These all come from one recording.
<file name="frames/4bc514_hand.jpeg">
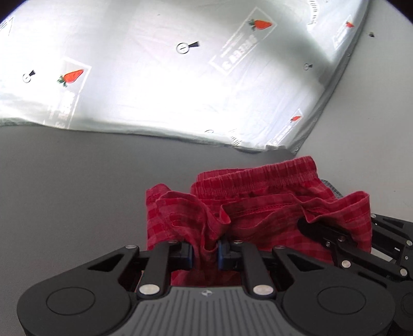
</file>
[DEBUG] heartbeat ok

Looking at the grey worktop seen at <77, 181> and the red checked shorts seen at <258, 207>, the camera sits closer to the red checked shorts.
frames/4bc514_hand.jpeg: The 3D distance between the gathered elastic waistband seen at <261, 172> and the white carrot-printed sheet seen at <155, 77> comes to 397 millimeters.
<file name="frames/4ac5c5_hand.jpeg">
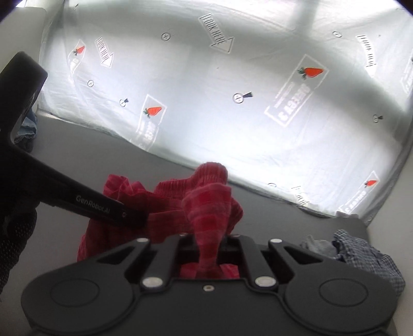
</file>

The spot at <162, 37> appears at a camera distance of 461 millimeters.
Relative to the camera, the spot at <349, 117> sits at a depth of 466 millimeters.
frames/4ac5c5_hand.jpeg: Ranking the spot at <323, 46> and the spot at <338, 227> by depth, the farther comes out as the spot at <338, 227>.
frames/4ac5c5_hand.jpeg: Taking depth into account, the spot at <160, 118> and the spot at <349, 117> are 611 millimeters apart.
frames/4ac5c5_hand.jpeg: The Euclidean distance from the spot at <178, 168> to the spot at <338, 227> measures 656 millimeters.
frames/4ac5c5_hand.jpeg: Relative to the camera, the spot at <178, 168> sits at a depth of 642 millimeters.
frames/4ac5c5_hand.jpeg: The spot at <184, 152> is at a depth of 645 millimeters.
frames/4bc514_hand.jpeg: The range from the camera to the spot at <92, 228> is 271 millimeters.
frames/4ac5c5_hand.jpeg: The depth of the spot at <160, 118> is 584 millimeters.
